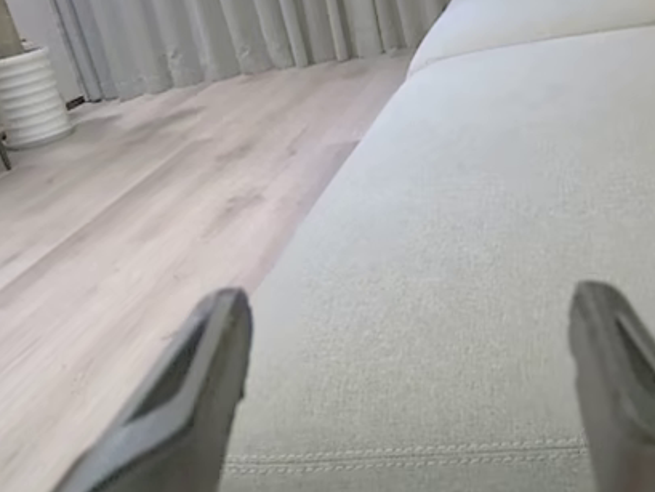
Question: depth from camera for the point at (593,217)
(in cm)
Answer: 63.2 centimeters

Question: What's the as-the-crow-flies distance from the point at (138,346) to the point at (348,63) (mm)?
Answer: 2278 millimeters

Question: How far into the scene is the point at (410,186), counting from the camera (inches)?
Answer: 31.4 inches

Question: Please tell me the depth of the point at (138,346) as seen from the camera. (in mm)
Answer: 1430 millimeters

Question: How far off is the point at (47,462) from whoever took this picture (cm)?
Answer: 116.9 centimeters

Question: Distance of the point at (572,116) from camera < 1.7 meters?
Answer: Yep

